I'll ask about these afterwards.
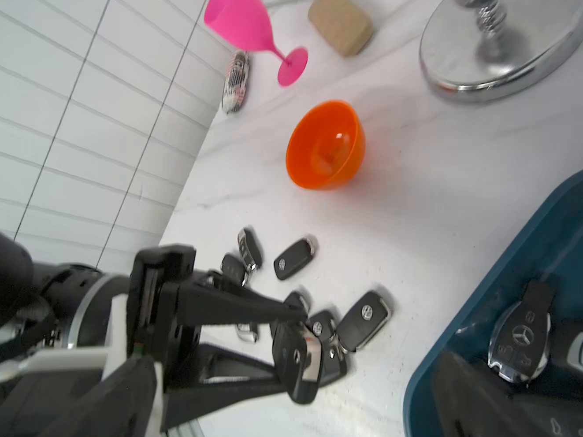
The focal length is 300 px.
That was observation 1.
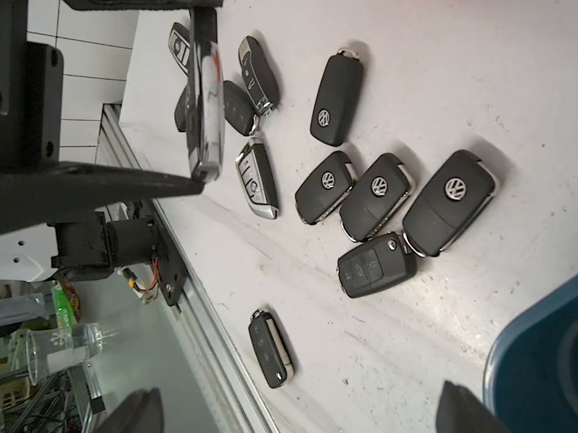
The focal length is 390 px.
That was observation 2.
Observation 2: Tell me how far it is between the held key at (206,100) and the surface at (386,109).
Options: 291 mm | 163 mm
163 mm

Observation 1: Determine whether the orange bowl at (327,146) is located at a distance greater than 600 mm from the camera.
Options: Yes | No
No

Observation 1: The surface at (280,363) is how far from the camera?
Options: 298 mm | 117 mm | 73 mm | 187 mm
187 mm

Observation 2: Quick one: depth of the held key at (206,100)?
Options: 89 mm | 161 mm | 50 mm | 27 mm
161 mm

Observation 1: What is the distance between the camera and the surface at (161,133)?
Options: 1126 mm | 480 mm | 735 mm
735 mm

